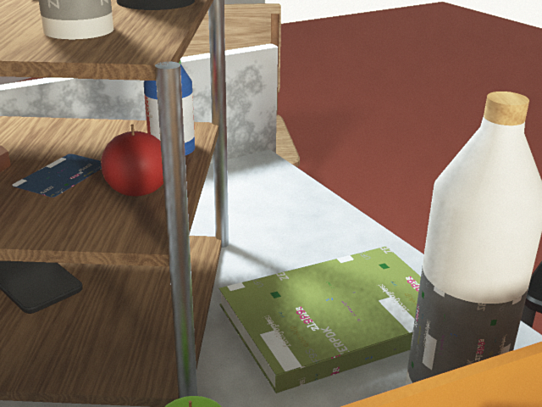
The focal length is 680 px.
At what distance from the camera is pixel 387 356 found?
2.330ft

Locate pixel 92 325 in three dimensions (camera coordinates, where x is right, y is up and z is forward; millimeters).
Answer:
(-193, -132, 732)

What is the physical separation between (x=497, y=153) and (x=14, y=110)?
26.32 inches

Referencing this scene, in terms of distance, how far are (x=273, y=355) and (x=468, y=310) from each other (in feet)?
0.705

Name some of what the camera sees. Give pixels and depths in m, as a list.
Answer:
- bottle (478, 246): 0.516 m
- book (325, 316): 0.732 m
- phone (36, 284): 0.783 m
- card (59, 175): 0.685 m

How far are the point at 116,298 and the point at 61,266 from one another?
0.092 m

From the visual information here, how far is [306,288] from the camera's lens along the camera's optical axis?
2.548 feet

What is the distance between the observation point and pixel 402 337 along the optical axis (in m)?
0.707

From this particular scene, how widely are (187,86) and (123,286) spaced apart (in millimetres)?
253

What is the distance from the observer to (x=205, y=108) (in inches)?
42.29

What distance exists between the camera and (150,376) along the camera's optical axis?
2.182 ft

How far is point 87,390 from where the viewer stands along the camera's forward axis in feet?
2.122

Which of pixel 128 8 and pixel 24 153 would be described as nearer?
pixel 128 8

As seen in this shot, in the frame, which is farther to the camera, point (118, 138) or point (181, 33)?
point (118, 138)

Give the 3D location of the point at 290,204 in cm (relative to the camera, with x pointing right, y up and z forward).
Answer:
(2.8, -0.2, 100.2)

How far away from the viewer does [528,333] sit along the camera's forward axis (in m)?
0.748

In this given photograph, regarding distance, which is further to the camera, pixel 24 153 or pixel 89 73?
pixel 24 153

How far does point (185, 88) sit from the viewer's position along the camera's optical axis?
702mm
